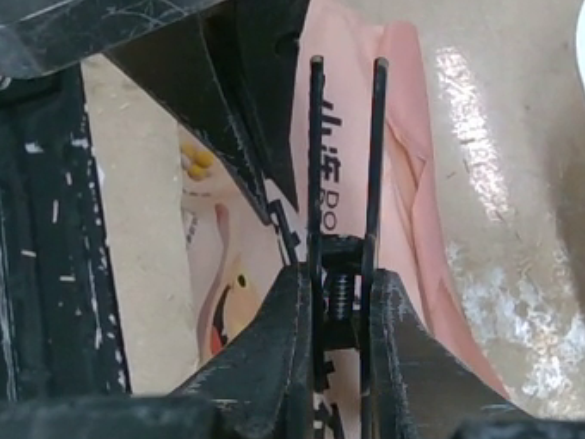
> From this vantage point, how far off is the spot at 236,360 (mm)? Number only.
95
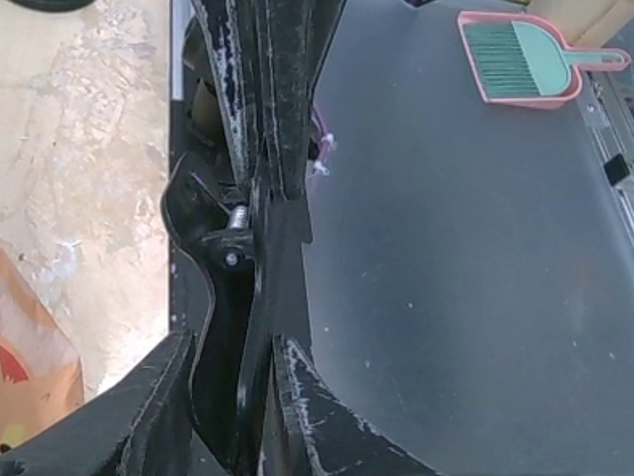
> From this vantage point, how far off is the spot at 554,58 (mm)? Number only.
788
